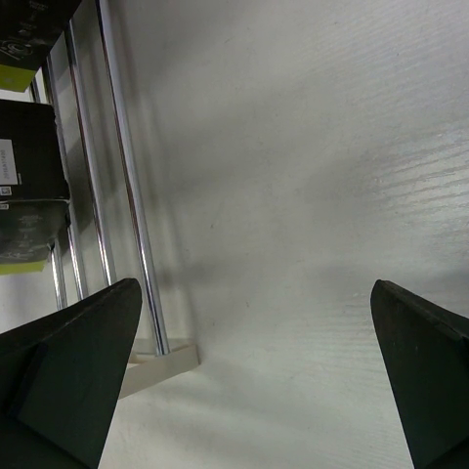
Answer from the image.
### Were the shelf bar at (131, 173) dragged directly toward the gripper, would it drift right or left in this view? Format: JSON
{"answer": "right"}

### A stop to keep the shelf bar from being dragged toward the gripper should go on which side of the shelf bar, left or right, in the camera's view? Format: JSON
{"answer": "right"}

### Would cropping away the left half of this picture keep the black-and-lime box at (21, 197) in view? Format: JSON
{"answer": "no"}

